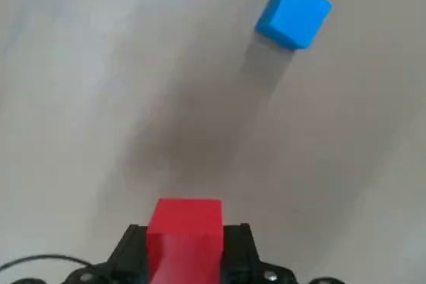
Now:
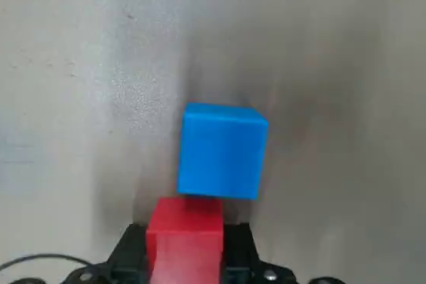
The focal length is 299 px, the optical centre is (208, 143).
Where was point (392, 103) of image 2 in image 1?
[381, 44]
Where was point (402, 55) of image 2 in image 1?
[396, 18]
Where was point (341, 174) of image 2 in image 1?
[340, 77]
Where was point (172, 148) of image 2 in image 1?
[255, 14]
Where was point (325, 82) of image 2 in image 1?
[353, 15]
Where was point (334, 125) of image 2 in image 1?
[348, 43]
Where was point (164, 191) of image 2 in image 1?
[237, 41]
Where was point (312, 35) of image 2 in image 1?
out of view
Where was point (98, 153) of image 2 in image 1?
out of view
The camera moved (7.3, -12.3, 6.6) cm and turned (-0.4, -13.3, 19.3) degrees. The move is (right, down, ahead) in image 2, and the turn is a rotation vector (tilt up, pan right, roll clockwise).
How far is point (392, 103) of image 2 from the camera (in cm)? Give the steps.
Same point in image 1: (381, 44)
Lens distortion: small
With the camera's turn undone = (381, 44) rotated by (0.4, 13.3, -19.3) degrees = (435, -49)
Disparity in y = -49 − 103 = -152 px
Pixels from centre = -49 − 143 = -192 px
Depth = (focal length × move down − pixels from centre × move ahead) / disparity = (299 × (-12.3) − (-192) × 6.6) / (-152) = (-3677.7 − (-1267.2)) / (-152) = -2410.5 / (-152) = 15.9 cm
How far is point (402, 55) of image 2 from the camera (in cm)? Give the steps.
Same point in image 1: (396, 18)
Lens distortion: small
With the camera's turn undone = (396, 18) rotated by (0.4, 13.3, -19.3) degrees = (443, -86)
Disparity in y = -86 − 55 = -141 px
Pixels from centre = -86 − 143 = -229 px
Depth = (focal length × move down − pixels from centre × move ahead) / disparity = (299 × (-12.3) − (-229) × 6.6) / (-141) = (-3677.7 − (-1511.4)) / (-141) = -2166.3 / (-141) = 15.4 cm
